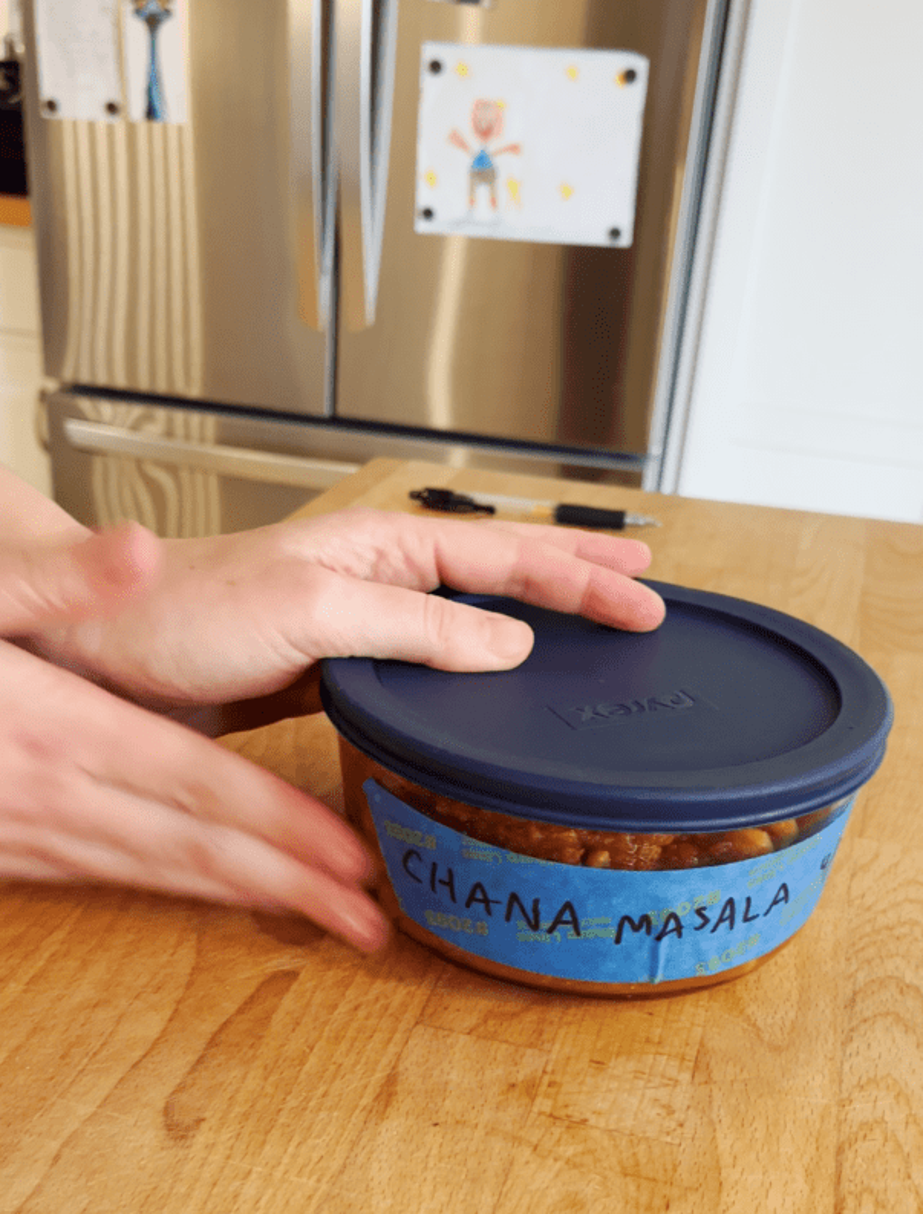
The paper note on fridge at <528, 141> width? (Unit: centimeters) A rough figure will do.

Somewhere near 18 centimeters.

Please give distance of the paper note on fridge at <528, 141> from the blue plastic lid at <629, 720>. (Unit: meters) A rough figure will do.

1.13 meters or so.

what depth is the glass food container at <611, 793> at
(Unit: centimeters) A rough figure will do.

Depth: 44 centimeters.

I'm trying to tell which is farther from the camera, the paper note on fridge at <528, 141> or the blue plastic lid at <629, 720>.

The paper note on fridge, by depth.

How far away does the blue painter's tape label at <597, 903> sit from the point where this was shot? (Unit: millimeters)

Its depth is about 455 millimeters.

